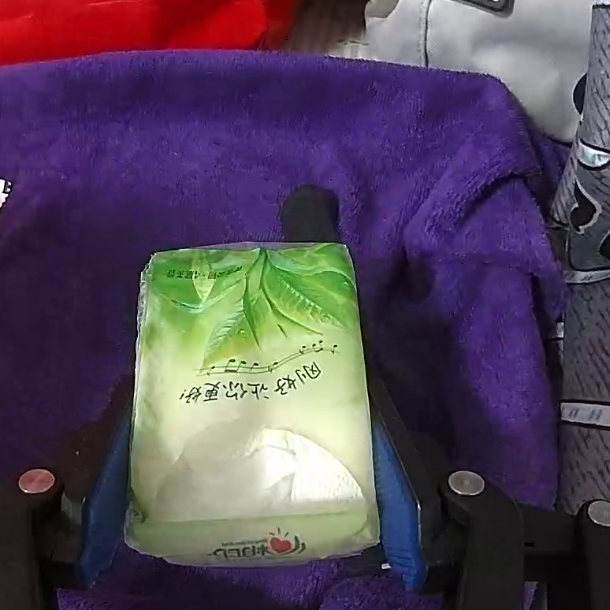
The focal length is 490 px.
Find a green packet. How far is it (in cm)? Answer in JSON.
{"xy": [251, 427], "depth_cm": 9.2}
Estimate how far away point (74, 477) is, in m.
0.075
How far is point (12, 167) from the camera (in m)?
0.222
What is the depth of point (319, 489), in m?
0.086
